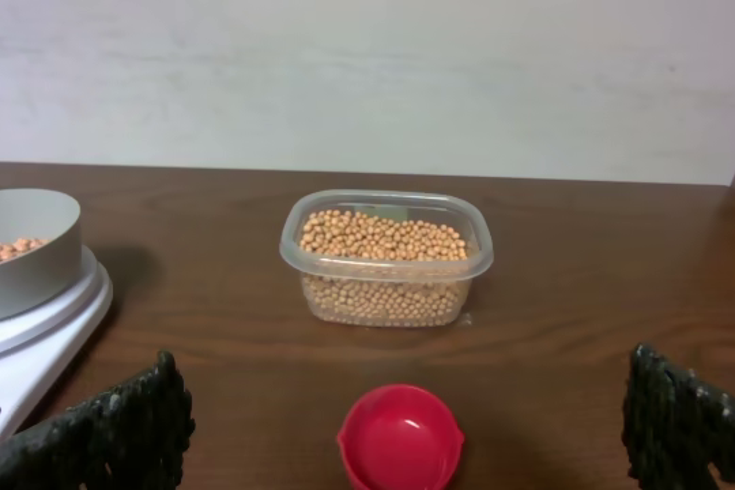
Along the gripper's pointing direction, the red scoop @ (400, 437) lies ahead of the fingertips by 111 mm.
In the wrist camera image, the vertical offset of the red scoop @ (400, 437) from the gripper's pointing line is 135 mm down.
The fingertips would draw level with the scale @ (23, 347) after a forward move of 158 mm.
The lateral move that lines the hand up with the scale @ (23, 347) is 246 mm left.
With the gripper as reference, the bowl @ (14, 213) sits to the left.
